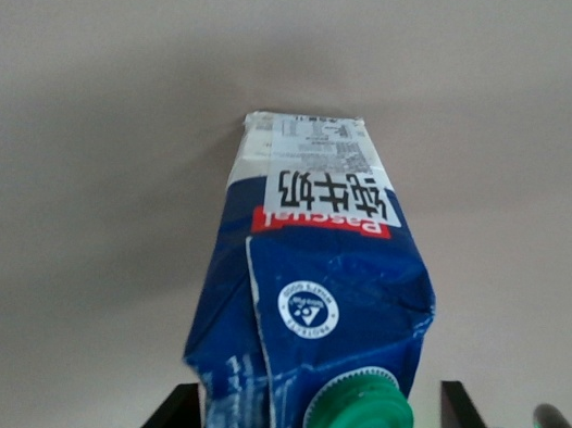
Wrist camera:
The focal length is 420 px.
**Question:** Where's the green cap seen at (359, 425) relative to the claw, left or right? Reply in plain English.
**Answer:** To reach the green cap seen at (359, 425), the hand has to go right.

